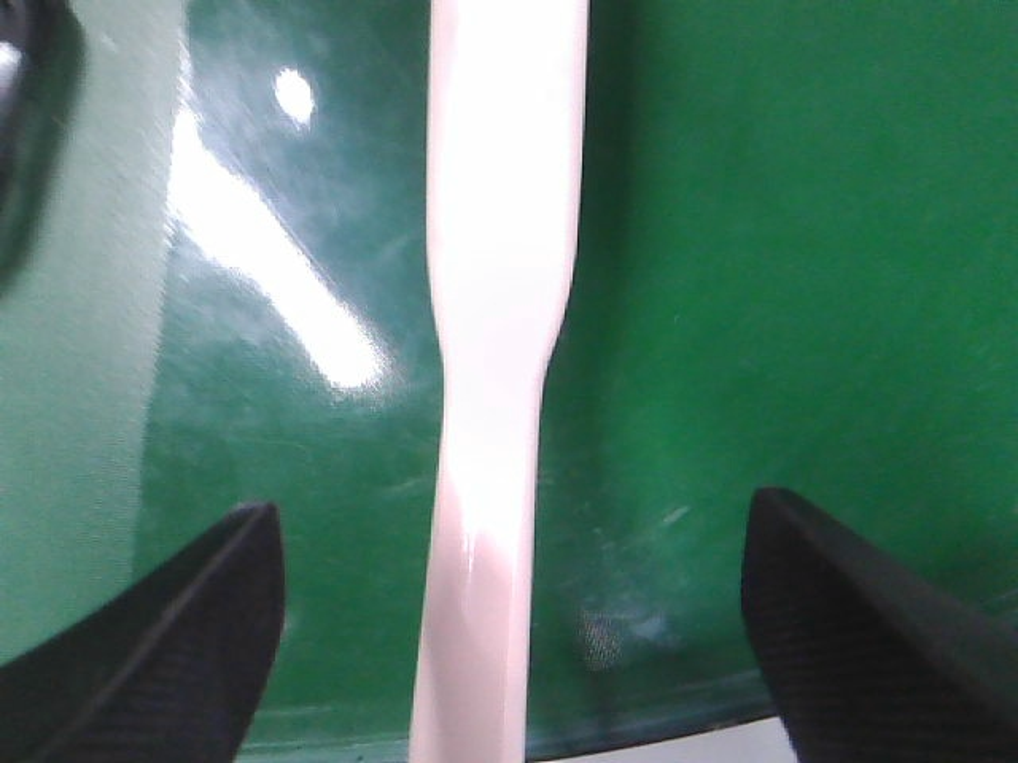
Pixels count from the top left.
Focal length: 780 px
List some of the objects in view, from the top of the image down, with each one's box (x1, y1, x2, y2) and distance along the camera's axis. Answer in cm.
1. white plastic utensil: [410, 0, 587, 763]; 19.4 cm
2. black object: [0, 0, 84, 297]; 24.4 cm

